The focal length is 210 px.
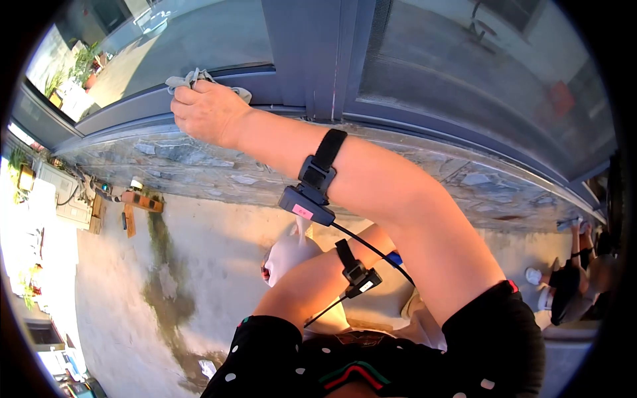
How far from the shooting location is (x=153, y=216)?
0.914 meters

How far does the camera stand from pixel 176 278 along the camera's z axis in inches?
32.67

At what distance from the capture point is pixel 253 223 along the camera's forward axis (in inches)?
34.69

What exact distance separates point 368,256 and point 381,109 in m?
0.238

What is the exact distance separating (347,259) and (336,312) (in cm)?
18.9

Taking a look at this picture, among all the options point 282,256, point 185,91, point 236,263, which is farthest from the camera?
point 236,263

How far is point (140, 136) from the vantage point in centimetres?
34.1

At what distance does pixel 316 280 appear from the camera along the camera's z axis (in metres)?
0.328

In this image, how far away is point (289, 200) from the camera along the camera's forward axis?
248 millimetres

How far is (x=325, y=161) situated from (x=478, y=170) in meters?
0.333

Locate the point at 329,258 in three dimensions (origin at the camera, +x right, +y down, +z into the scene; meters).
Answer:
(0.030, 0.099, 0.345)

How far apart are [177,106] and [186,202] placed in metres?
0.848

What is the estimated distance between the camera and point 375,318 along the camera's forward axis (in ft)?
2.538

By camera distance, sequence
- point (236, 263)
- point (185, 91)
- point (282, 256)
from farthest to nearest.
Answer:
point (236, 263), point (282, 256), point (185, 91)

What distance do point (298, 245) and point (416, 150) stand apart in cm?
27.1

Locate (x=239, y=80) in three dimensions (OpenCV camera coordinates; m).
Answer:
(-0.101, -0.169, 0.237)

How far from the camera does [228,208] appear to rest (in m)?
0.903

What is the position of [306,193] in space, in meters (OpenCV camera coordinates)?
(-0.006, -0.009, 0.241)

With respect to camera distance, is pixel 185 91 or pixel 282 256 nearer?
pixel 185 91

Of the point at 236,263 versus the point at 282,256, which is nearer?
the point at 282,256

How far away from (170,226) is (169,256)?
0.529 ft

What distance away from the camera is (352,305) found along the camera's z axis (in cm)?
78.7
